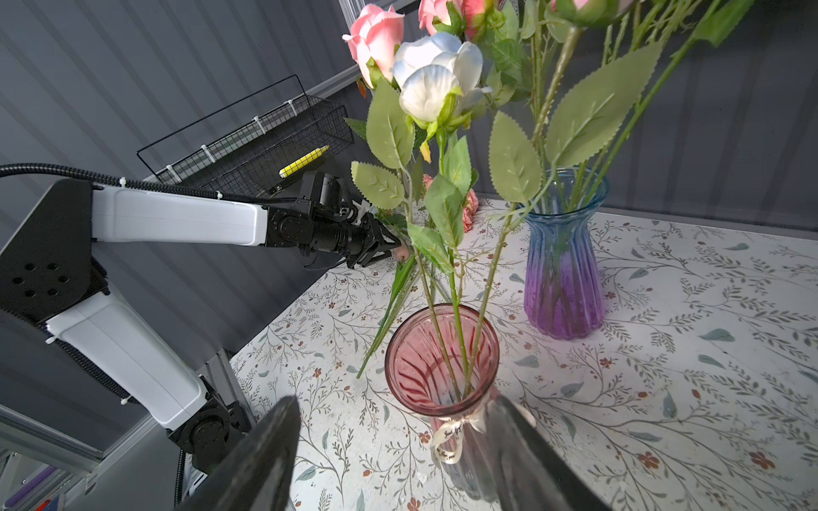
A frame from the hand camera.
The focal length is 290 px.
If the blue-to-purple vase at x=563, y=290 gets towed away from the middle of the image, which side goes last, right or left?
Left.

If x runs from the photo's left edge rightward, is the white-bloomed flower at x=439, y=64's x minus the blue-to-purple vase at x=563, y=290's x positive?
No.

Suppose a sound pulse were emitted from the camera. Which would it hit sooner, the white-bloomed flower at x=439, y=64 or the blue-to-purple vase at x=563, y=290?
The white-bloomed flower.

